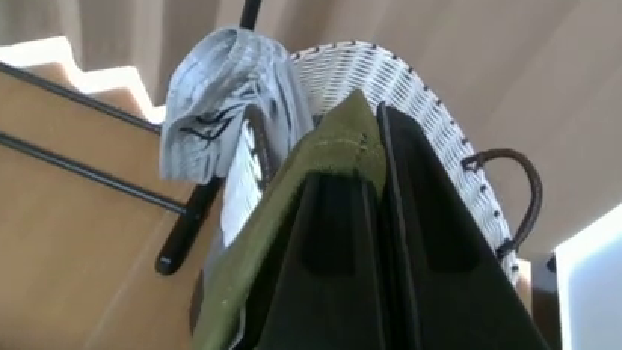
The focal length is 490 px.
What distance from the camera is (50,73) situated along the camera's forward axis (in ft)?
3.312

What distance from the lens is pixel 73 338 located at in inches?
30.05

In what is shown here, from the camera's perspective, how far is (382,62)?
0.720 meters

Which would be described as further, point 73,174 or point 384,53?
point 73,174

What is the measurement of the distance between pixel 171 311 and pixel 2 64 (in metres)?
0.609

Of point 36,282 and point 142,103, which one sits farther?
point 142,103

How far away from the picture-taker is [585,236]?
1.018 meters

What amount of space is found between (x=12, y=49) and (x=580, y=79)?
1.112 m

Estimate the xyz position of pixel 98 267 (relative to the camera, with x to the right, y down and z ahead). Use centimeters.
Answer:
(-34.6, 15.1, 82.9)

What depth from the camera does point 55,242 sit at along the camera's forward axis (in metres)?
0.832

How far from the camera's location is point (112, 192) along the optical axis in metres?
0.906

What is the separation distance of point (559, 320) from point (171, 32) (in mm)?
989

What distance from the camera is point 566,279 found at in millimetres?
1028

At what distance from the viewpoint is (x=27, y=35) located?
1003mm

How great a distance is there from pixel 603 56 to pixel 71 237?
0.955m

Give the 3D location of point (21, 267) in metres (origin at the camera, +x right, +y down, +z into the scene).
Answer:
(-0.453, 0.145, 0.796)

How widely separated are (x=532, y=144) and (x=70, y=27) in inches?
38.61

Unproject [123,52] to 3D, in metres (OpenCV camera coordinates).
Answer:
(-0.389, -0.256, 1.019)

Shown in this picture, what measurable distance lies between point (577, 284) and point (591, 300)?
0.054 meters

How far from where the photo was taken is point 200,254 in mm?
894

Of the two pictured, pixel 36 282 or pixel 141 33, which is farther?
pixel 141 33
